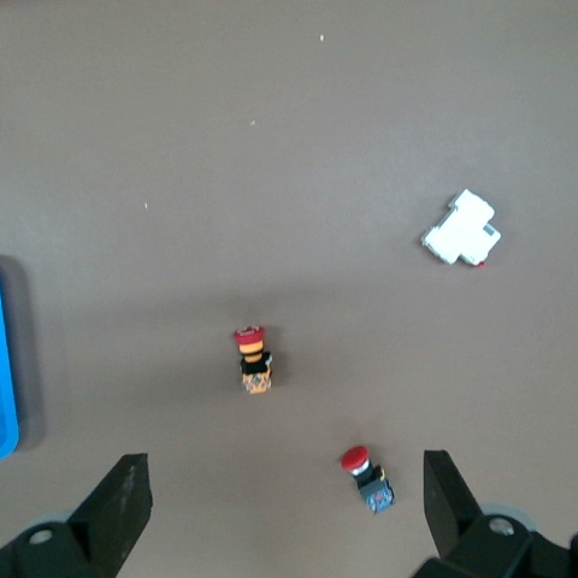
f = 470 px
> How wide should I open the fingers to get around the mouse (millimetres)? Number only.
Not in the image
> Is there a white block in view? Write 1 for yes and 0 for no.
1
